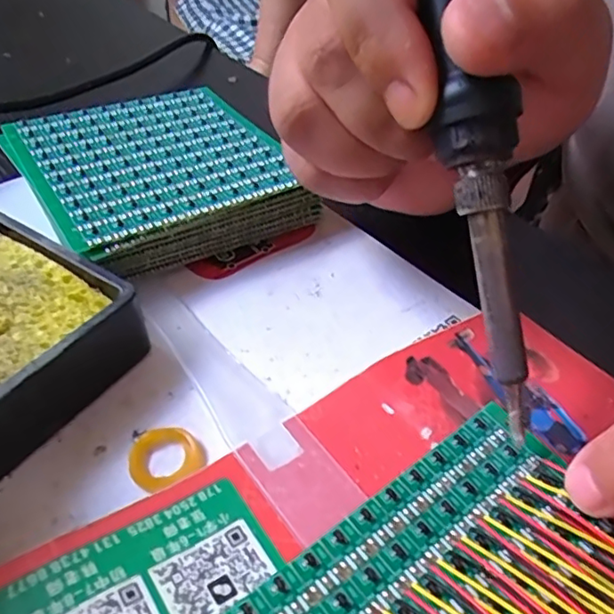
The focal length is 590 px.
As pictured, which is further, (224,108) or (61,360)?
(224,108)

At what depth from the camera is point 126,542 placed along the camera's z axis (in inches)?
5.23

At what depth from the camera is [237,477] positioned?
15.0 cm

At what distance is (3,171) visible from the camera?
0.851ft

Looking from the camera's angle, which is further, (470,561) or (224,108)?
(224,108)

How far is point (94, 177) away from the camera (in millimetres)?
214

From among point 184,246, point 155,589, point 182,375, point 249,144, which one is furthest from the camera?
point 249,144

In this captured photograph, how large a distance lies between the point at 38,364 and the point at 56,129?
13.6 centimetres

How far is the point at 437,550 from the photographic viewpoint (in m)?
0.137

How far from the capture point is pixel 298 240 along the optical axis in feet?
0.753

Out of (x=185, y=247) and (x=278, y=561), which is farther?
(x=185, y=247)

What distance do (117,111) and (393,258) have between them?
0.454 ft

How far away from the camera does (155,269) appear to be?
20.4cm

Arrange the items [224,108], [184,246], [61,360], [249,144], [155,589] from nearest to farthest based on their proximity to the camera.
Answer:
[155,589]
[61,360]
[184,246]
[249,144]
[224,108]

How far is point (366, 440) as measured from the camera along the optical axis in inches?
6.29

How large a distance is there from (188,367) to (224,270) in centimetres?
4.8

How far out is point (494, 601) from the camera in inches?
5.12

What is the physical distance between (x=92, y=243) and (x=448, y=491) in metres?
0.126

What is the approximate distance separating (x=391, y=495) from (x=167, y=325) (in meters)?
0.087

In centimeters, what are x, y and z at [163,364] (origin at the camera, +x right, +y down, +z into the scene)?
(-4.4, 1.7, 18.0)

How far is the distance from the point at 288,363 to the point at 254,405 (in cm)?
1.9

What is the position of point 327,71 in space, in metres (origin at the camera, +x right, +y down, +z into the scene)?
(0.005, -0.061, 0.151)

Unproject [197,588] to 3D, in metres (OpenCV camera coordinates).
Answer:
(-0.024, 0.061, 0.128)
